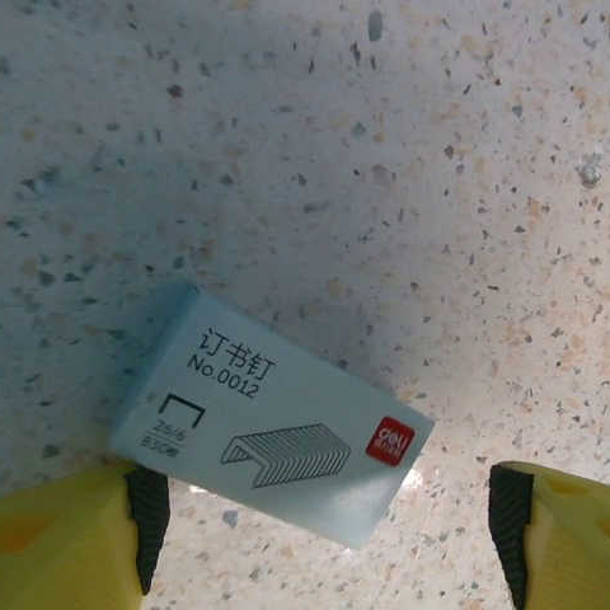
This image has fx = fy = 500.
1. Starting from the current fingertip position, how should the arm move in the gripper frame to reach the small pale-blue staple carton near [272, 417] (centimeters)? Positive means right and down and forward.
[-1.0, -1.4, 0.3]
